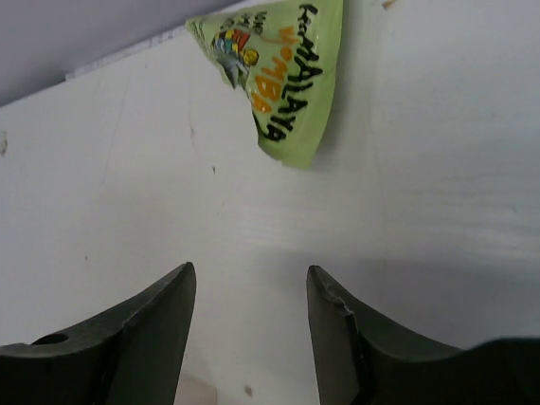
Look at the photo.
Q1. Say the depth of the green packet located at (280, 78). No need to be exact.
A1. 7 inches

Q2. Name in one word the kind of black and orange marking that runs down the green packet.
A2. Lettering

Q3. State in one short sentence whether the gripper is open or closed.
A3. The gripper is open.

Q4. quick check: the green packet located at (280, 78) left or right of the tool tip
A4. right

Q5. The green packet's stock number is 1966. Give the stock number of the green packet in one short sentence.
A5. The green packet's stock number is 1966.

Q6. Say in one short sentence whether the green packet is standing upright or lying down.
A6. The green packet is lying down.

